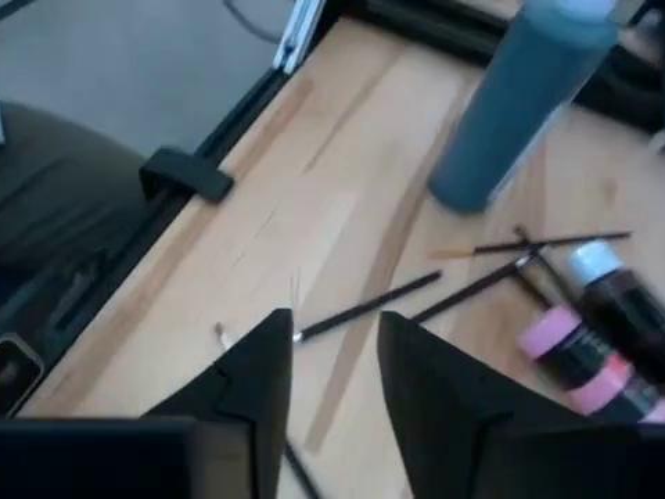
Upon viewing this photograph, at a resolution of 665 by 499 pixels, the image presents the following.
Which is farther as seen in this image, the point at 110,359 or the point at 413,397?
the point at 110,359

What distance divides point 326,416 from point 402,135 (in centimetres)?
23.0

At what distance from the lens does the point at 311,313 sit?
266 millimetres

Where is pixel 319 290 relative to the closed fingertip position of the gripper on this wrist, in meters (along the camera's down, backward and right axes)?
(0.006, -0.167, -0.009)

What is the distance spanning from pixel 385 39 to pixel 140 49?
59.15 inches

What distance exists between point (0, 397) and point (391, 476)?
18.7cm

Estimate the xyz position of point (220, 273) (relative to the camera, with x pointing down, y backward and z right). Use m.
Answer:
(0.015, -0.269, -0.068)

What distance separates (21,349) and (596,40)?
305 millimetres

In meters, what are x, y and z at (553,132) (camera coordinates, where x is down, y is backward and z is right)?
(-0.101, -0.405, 0.190)

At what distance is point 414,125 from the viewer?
37.7 cm

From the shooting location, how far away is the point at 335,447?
0.229 metres

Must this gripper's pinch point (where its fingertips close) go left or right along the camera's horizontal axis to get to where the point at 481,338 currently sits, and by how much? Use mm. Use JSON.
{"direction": "right", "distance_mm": 89}

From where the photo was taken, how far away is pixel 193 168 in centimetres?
30.0

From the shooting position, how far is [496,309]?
0.963ft

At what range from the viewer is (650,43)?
19.53 inches

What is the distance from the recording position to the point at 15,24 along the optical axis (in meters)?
1.572

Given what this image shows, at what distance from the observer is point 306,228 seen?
30.0 centimetres

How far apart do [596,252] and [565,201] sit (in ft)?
0.244

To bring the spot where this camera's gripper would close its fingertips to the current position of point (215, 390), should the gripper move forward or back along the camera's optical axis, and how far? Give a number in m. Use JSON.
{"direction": "back", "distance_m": 0.045}

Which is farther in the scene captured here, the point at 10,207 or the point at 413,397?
the point at 10,207

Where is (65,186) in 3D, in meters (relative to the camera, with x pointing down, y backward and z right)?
(-0.077, -0.521, -0.326)

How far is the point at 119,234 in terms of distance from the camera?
271mm

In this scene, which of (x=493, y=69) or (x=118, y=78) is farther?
(x=118, y=78)

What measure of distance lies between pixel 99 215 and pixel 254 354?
0.529 metres

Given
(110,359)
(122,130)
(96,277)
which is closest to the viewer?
(110,359)

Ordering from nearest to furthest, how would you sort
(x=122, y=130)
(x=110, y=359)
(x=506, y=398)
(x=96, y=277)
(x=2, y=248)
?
(x=506, y=398) < (x=110, y=359) < (x=96, y=277) < (x=2, y=248) < (x=122, y=130)

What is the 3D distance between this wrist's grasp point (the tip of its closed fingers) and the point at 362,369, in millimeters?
154
